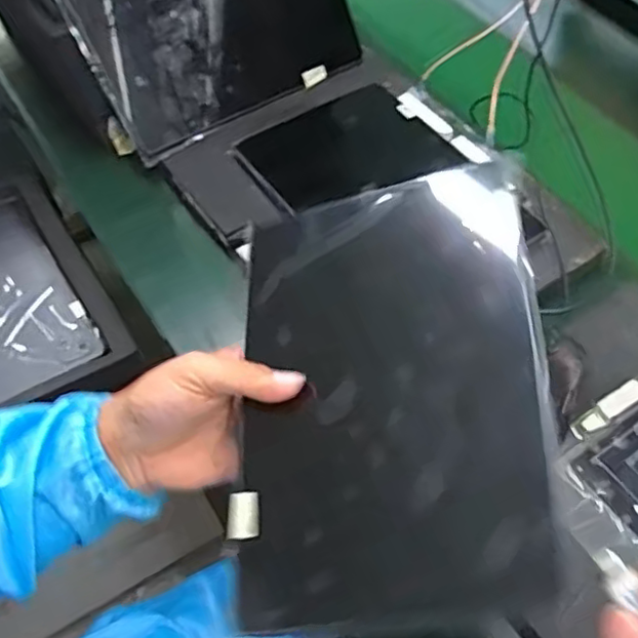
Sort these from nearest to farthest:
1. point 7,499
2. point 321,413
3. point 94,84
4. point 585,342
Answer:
point 321,413, point 7,499, point 585,342, point 94,84

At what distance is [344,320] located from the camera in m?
0.365

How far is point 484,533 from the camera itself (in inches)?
10.54

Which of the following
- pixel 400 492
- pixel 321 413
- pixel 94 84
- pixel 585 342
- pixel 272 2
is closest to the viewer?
pixel 400 492

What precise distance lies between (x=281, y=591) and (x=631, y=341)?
0.338m

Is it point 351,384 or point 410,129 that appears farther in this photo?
point 410,129

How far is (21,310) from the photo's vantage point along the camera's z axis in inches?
25.82

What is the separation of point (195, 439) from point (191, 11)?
41.84 inches

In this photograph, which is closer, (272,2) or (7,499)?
(7,499)

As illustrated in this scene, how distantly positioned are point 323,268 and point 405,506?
0.528 feet

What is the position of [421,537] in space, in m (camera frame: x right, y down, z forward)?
(0.048, 0.103, 0.279)

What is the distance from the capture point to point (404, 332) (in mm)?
345

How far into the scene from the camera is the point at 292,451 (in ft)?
1.104

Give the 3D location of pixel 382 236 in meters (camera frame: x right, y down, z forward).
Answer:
(0.039, -0.046, 0.384)

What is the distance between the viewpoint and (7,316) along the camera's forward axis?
65.1cm

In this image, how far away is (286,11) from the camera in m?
1.230

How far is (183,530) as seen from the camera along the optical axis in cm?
102.7

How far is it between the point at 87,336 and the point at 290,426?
349mm

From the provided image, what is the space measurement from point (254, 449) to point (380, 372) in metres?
0.081

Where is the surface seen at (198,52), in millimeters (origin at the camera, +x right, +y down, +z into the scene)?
(-216, -486, 1316)

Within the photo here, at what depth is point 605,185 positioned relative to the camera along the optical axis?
0.772 metres

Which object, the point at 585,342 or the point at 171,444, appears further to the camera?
the point at 585,342

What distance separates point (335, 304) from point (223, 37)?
1053 mm
